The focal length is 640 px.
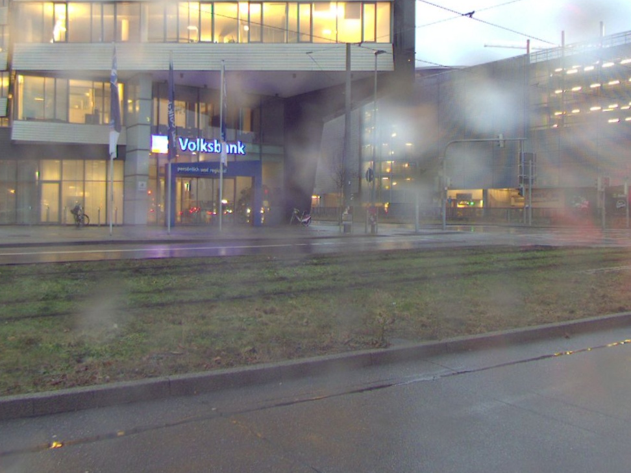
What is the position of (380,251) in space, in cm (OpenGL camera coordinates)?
(174, -38, -1805)

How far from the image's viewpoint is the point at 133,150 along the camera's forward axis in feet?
114

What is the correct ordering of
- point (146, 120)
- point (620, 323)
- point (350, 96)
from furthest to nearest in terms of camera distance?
point (146, 120) → point (350, 96) → point (620, 323)

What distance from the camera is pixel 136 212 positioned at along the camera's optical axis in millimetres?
35160

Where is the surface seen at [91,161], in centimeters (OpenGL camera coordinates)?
(-1336, 429, -3678)

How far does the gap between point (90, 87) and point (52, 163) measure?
198 inches

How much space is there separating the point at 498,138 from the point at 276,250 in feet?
93.6

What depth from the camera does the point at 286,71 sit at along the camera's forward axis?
3561 centimetres

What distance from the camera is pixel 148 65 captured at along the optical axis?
33.6m

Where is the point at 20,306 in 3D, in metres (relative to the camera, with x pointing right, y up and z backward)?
(-3.75, -0.86, -7.83)

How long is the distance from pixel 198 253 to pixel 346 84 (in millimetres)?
17232

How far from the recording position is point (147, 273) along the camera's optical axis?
1174cm

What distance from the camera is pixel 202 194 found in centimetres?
4439

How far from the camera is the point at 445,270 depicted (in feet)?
43.6

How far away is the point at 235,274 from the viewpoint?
11.8 metres

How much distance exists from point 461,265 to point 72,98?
2792cm

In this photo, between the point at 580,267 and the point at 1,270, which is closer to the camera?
the point at 1,270

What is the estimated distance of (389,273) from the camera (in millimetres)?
12348

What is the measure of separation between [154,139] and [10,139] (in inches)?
330

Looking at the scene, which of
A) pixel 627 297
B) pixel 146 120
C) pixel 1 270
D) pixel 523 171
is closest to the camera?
pixel 627 297

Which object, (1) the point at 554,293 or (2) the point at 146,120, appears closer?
(1) the point at 554,293

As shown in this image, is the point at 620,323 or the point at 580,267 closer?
the point at 620,323

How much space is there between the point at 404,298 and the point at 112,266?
6974 mm
